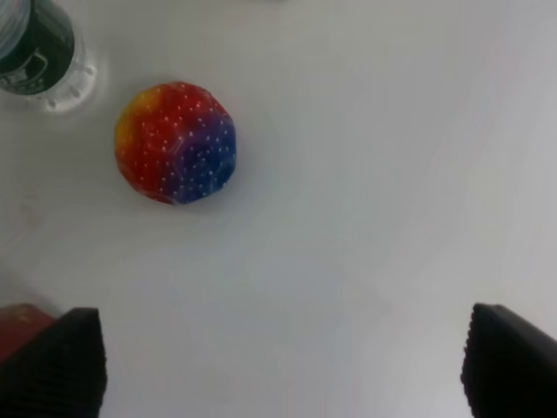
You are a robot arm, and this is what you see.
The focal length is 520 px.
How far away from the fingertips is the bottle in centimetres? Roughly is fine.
24 cm
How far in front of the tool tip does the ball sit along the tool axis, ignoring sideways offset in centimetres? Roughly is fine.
16 cm
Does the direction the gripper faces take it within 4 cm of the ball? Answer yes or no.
no
